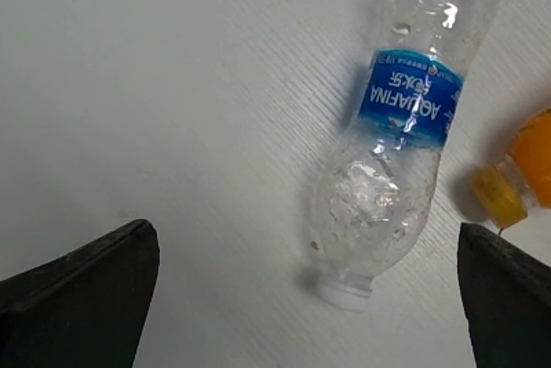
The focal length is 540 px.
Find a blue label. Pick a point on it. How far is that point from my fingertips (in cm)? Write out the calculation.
Where the fingertips would meet: pixel (304, 235), depth: about 14.9 cm
Blue label: pixel (412, 93), depth: about 29.4 cm
Forward = object depth - fingertip depth = 29.4 - 14.9 = 14.5 cm
Right of the fingertips: about 5.3 cm
Down from the fingertips: about -6.1 cm
Straight-line distance = sqrt(forward^2 + right^2 + down^2) = sqrt(14.5^2 + 5.3^2 + (-6.1)^2) = 16.6 cm
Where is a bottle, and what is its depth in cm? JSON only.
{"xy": [376, 186], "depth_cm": 30.3}
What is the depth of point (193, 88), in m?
0.338
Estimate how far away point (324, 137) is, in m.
0.348
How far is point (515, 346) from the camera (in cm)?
10.2
